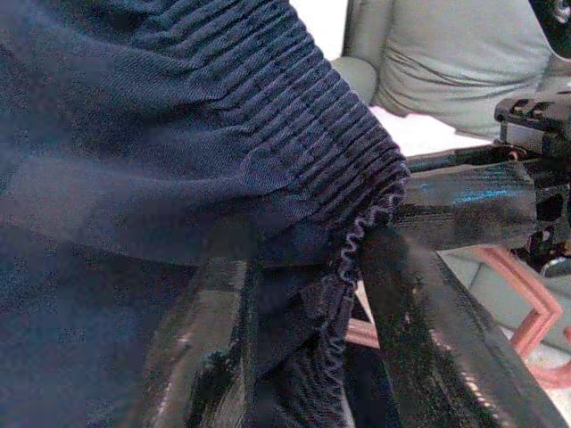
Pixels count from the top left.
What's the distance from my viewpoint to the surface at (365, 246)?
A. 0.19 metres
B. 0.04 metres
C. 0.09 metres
C
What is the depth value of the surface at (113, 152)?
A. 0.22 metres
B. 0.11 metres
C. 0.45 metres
B
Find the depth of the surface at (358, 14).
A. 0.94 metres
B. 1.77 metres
A
